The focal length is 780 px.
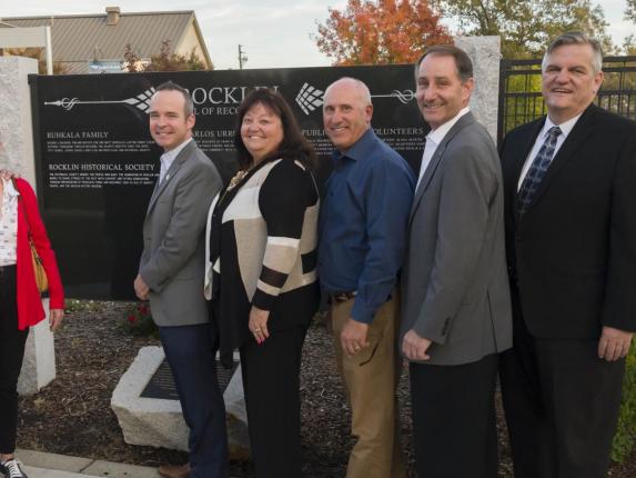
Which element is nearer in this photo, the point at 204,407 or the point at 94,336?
the point at 204,407

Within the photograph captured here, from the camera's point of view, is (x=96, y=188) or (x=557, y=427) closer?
(x=557, y=427)

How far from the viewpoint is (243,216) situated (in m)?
3.45

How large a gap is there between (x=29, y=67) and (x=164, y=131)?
6.99ft

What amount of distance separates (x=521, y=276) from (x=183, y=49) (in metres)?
50.7

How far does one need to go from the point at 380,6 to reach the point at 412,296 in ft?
73.0

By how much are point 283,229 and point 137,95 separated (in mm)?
2225

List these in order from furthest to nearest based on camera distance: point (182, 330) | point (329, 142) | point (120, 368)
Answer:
1. point (120, 368)
2. point (329, 142)
3. point (182, 330)

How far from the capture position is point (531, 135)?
3.43 meters

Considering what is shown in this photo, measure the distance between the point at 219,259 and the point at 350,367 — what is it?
0.79 m

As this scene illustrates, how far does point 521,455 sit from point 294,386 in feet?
3.58

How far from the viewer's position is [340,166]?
343cm

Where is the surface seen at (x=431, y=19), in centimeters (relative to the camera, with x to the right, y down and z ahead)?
(338, -660, 2402)

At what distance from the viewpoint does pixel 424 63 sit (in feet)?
10.2

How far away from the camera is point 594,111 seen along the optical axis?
10.5 ft

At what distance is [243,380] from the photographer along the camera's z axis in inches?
142

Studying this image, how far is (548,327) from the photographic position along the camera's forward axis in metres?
3.21

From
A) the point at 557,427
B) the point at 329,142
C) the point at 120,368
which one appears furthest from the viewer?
the point at 120,368

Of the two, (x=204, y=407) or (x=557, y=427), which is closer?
(x=557, y=427)

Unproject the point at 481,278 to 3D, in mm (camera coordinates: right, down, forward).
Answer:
(624, 152, 3050)

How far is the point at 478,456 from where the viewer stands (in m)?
3.14

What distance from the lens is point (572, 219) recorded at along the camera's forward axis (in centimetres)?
313

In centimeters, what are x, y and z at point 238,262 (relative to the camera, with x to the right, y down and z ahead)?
(-36, 11, 347)
